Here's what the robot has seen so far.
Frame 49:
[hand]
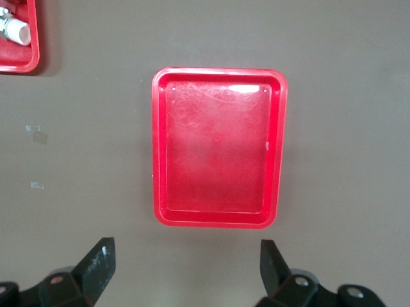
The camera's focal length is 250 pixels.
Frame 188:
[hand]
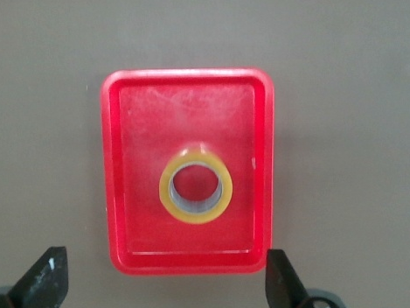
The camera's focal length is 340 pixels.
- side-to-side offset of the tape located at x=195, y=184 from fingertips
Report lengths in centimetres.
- right: 2.0 centimeters
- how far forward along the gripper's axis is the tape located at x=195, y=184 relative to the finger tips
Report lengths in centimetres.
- about 39.9 centimeters
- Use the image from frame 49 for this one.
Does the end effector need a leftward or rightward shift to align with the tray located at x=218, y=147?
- right
